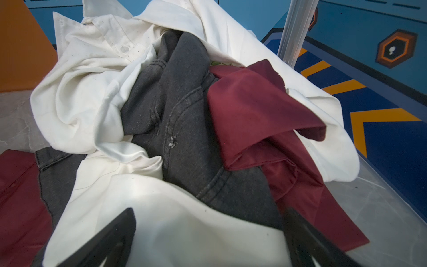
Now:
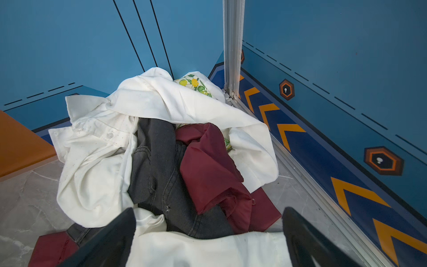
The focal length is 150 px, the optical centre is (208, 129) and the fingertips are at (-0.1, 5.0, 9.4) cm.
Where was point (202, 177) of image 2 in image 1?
[246, 103]
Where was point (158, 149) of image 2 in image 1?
[182, 55]
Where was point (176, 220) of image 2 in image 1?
[180, 166]
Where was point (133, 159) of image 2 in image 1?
[142, 70]
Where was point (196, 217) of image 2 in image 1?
[220, 172]
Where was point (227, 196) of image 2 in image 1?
[281, 161]
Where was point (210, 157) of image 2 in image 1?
[268, 80]
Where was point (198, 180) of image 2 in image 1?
[237, 106]
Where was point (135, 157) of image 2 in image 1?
[146, 69]
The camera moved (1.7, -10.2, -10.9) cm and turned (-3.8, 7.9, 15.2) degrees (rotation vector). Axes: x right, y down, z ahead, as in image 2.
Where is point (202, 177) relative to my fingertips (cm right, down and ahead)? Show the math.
Same point in image 1: (246, 103)
Lens distortion: small
With the camera's turn undone = (246, 103) rotated by (3.8, -7.9, -15.2) degrees = (216, 87)
Shift in y = 87 - 177 = -90 px
Pixels from centre = 87 - 129 = -42 px
Depth = (focal length · move down - pixels from centre · move ahead) / shift = (150 · (-10.2) - (-42) · (-10.9)) / (-90) = (-1530 - 457.8) / (-90) = -1987.8 / (-90) = 22.1 cm
Right of the camera ≈ -0.8 cm
Down from the camera ≈ 6.6 cm
From the fingertips = (right, down, depth) - fingertips = (-0.8, 6.6, 22.1) - (-0.1, 5.0, 9.4) = (-0.7, 1.6, 12.7) cm
Would closing now pinch that exact spot? no
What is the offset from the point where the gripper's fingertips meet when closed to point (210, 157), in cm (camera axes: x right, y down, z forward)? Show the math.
Same point in image 1: (268, 80)
Lens distortion: small
With the camera's turn undone = (268, 80) rotated by (3.8, -7.9, -15.2) degrees = (231, 60)
Shift in y = 60 - 157 = -97 px
Pixels from centre = 60 - 129 = -69 px
Depth = (focal length · move down - pixels from centre · move ahead) / shift = (150 · (-10.2) - (-69) · (-10.9)) / (-97) = (-1530 - 752.1) / (-97) = -2282.1 / (-97) = 23.5 cm
Right of the camera ≈ 0.4 cm
Down from the camera ≈ 4.1 cm
From the fingertips = (right, down, depth) - fingertips = (0.4, 4.1, 23.5) - (-0.1, 5.0, 9.4) = (0.5, -0.9, 14.1) cm
Would closing now pinch that exact spot? no
